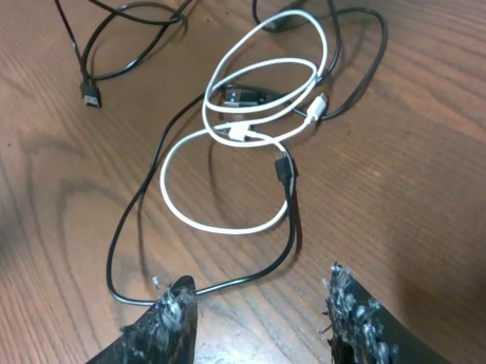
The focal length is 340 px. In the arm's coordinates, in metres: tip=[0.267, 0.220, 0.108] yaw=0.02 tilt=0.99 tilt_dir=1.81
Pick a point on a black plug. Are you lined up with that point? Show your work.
Black plug: pixel (90, 90)
Spot straight below the gripper: (320, 351)
Gap right in the picture ≈ -0.213 m
Gap up in the picture ≈ 0.249 m
Picture right, in the arm's axes = (cos(yaw), sin(yaw)) = (cos(0.02), sin(0.02)) = (1.000, 0.020)
Picture up, in the arm's axes = (-sin(yaw), cos(yaw)) = (-0.020, 1.000)
Move = gap right · picture right + gap up · picture up = -0.213 · (1.000, 0.020) + 0.249 · (-0.020, 1.000) = (-0.218, 0.245) m
Target = tip + move = (0.267, 0.220) + (-0.218, 0.245) = (0.049, 0.465) m
Length of the move = √((-0.218)² + 0.245²) = 0.328 m
Lined up (within 0.02 m)? 0.328 ≥ 0.02, so no
